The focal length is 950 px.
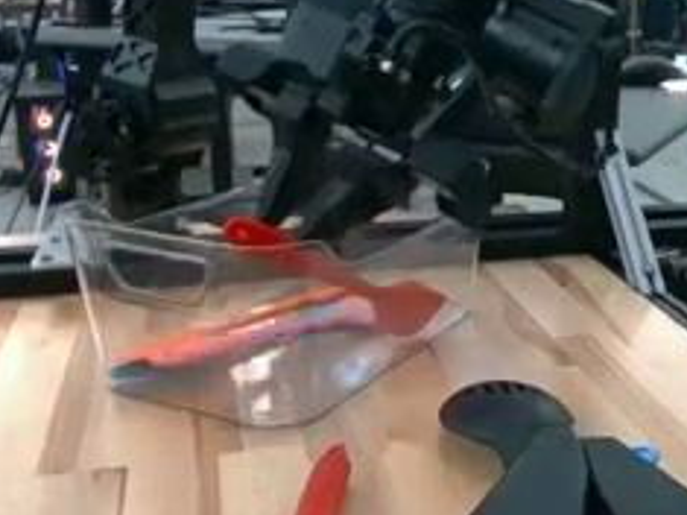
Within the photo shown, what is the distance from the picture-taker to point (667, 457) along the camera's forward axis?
0.461 metres

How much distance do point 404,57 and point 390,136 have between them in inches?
1.96

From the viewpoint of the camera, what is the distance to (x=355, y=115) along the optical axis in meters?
0.547

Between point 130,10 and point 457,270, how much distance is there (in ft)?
0.921

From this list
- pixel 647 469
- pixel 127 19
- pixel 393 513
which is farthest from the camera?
pixel 127 19

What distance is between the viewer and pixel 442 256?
2.061 feet

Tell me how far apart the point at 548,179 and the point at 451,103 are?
1.044 feet

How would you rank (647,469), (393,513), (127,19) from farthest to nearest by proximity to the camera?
(127,19), (393,513), (647,469)

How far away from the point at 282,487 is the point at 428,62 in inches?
9.40

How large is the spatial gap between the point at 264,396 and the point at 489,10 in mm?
242

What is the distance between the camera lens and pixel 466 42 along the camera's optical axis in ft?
1.661

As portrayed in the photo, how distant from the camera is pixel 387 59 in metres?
0.524

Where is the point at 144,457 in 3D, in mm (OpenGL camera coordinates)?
(-97, -101, -489)

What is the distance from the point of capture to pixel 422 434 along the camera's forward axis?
500 millimetres

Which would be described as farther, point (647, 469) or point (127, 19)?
point (127, 19)

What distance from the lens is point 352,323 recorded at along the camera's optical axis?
1.847ft

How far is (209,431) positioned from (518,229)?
38.8 centimetres

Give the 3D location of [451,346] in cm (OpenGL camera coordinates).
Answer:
(7.1, -5.7, -60.1)

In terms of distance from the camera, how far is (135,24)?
677mm

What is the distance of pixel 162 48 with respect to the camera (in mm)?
679

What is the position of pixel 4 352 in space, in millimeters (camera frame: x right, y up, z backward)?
(-206, -60, -624)

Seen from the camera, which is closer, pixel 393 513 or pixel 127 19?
pixel 393 513
